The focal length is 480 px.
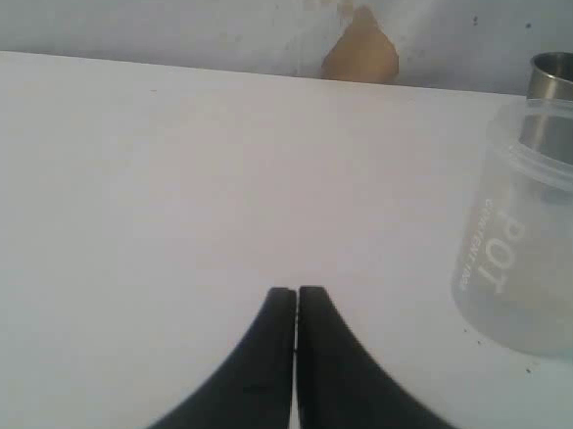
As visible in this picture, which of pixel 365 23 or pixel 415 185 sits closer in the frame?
pixel 415 185

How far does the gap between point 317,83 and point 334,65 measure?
0.049m

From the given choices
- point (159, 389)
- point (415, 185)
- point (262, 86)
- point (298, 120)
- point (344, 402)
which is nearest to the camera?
point (344, 402)

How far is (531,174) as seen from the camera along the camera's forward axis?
0.831ft

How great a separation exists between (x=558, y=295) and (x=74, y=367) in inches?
11.12

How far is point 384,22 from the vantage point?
0.662 m

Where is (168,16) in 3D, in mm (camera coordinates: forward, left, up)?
(676, 167, 282)

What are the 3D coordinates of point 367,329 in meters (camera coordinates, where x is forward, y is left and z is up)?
(0.322, -0.053, -0.075)

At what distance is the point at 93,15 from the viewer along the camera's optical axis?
68.1 cm

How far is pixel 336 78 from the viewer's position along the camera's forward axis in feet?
2.348

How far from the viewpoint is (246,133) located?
0.539m

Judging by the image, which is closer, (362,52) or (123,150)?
(123,150)

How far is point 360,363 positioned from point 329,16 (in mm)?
654

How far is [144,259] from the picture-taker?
364 mm

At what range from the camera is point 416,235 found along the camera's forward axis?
1.332 feet

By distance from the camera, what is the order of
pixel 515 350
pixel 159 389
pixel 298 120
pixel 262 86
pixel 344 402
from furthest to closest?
pixel 262 86, pixel 298 120, pixel 515 350, pixel 159 389, pixel 344 402

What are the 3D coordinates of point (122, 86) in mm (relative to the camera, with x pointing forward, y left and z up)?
(626, 214, 167)

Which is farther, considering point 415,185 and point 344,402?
point 415,185

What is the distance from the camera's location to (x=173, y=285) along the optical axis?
13.53 inches

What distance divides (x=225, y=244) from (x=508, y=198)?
20.8cm

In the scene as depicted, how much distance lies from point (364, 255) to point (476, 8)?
451mm

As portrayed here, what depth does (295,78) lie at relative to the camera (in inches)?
27.14

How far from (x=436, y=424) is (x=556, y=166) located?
8.75 inches
